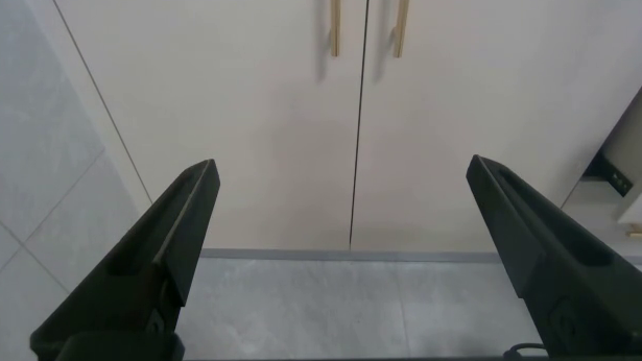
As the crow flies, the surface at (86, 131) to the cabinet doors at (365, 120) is 0.456 meters.
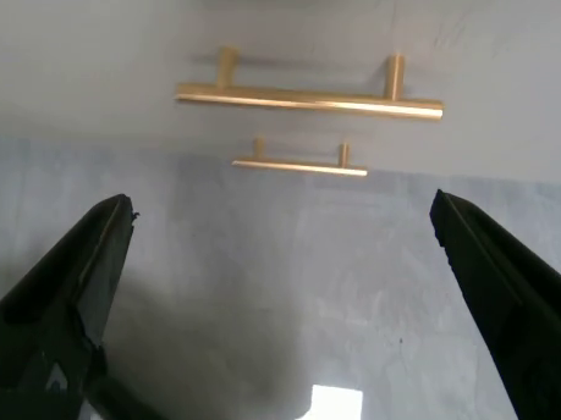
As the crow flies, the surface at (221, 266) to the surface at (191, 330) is 0.116 meters.
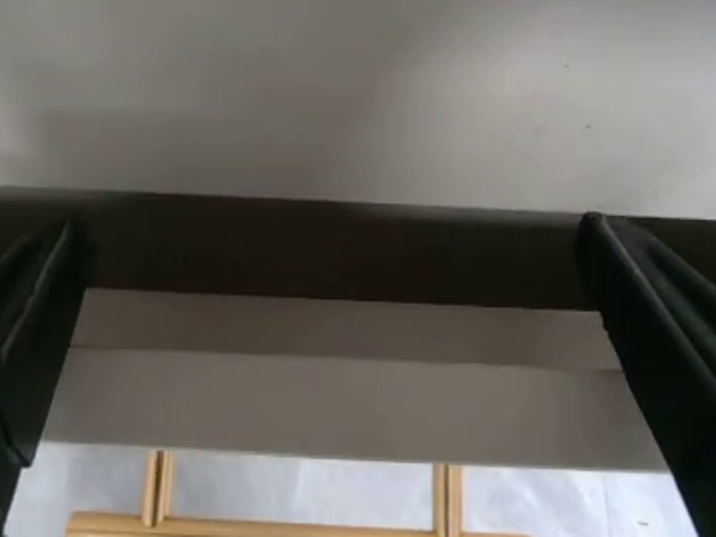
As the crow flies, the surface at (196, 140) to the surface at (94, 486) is 0.584 meters.
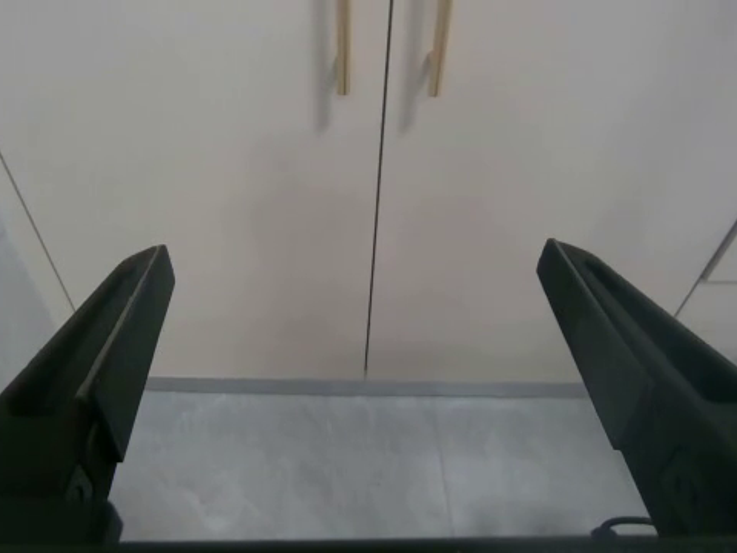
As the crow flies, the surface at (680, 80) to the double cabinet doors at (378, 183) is 0.290 meters.
